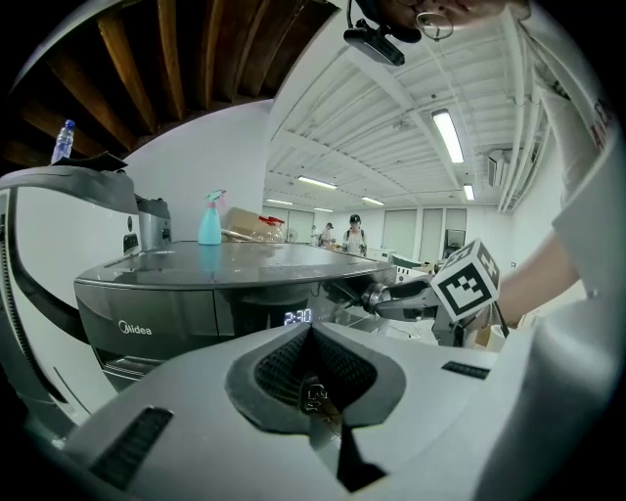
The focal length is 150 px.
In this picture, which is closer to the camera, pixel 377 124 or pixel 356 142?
pixel 377 124

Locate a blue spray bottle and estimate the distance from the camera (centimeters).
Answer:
(210, 220), 45.6 centimeters

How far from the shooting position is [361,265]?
0.307 m

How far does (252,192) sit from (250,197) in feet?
0.236

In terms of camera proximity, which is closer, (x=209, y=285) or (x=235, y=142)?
(x=209, y=285)

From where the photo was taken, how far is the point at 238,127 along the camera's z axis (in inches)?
49.37

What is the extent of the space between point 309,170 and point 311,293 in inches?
161.90

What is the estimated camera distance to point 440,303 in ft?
0.487

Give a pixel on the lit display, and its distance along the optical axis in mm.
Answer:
(297,317), 186 mm

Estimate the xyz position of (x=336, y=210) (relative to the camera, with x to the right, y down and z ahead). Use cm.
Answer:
(94.5, -140.1, 503.5)

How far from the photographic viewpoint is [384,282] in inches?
12.12

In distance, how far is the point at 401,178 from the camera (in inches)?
130.70

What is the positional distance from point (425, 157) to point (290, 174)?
3.389 metres

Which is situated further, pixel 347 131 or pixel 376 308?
pixel 347 131

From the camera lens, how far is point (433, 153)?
1.918 metres

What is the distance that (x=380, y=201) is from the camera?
4.493 m

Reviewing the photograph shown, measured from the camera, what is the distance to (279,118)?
1.508 metres

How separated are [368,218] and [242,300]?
5.494 meters

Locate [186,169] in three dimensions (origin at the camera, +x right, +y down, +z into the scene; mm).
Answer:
(-1184, -779, 1067)
